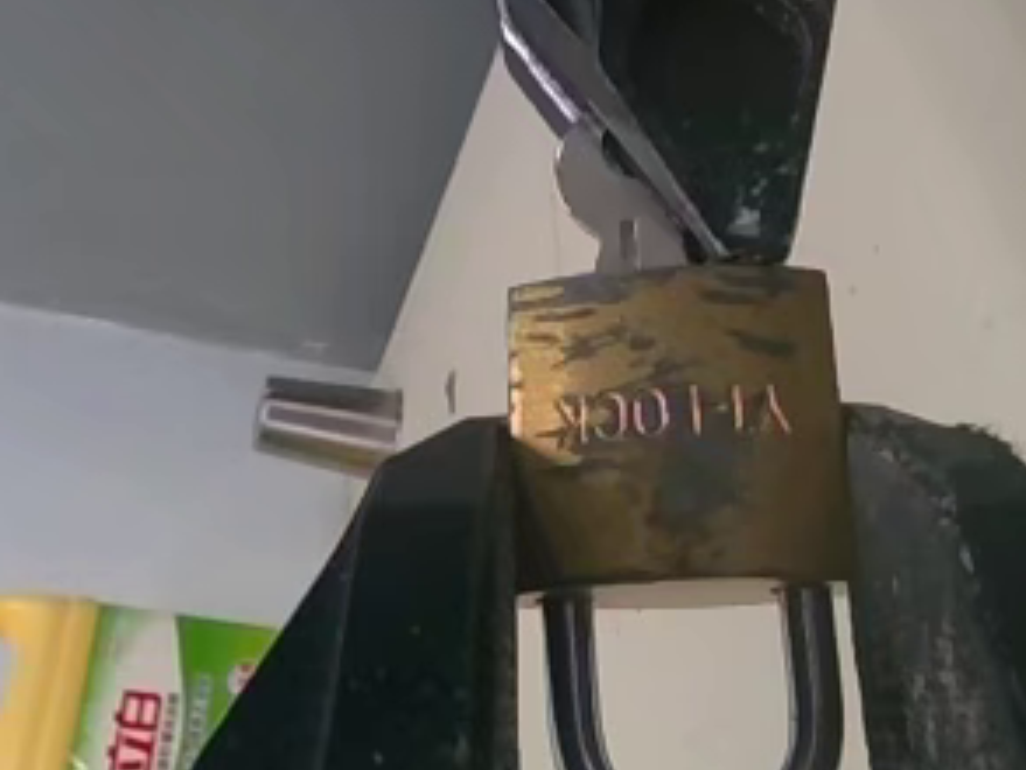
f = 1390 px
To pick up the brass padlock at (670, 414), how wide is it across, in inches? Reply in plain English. Something like 0.9 inches.
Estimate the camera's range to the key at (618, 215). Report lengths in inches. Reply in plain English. Its depth is about 4.5 inches.
